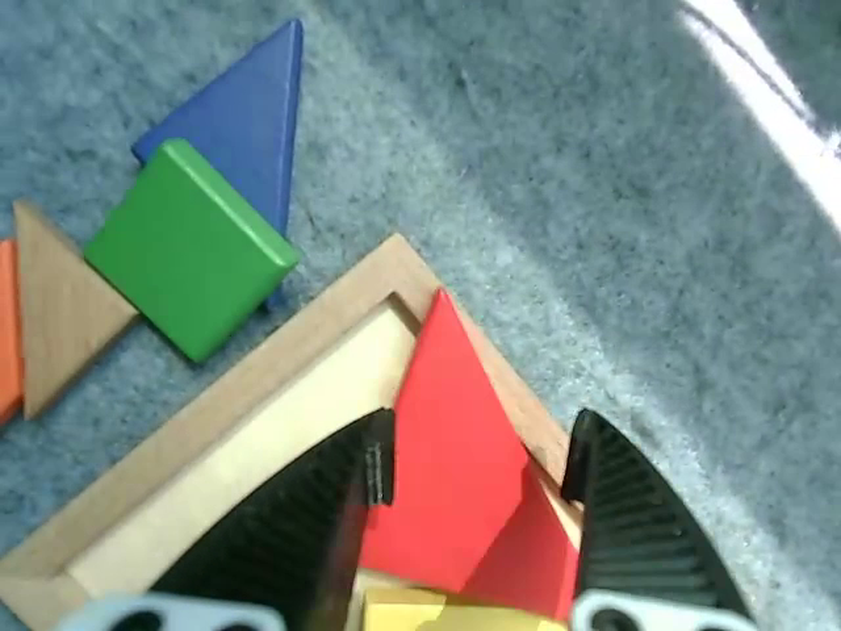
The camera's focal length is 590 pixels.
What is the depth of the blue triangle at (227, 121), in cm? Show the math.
Actual size ≈ 2.7 cm
Edge pixels: (168, 116), (296, 127)
Apparent size = √((296 - 168)² + (127 - 116)²) = 128 px
Depth = focal length × actual size / apparent size = 590 × 2.7 / 128 = 12.4 cm
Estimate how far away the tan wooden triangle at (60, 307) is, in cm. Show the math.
Actual size ≈ 2.2 cm
Edge pixels: (20, 310), (128, 304)
Apparent size = √((128 - 20)² + (310 - 304)²) = 108 px
Depth = focal length × actual size / apparent size = 590 × 2.2 / 108 = 12.0 cm
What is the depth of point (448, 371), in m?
0.138
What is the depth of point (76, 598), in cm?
13.6
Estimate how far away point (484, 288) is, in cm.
14.9
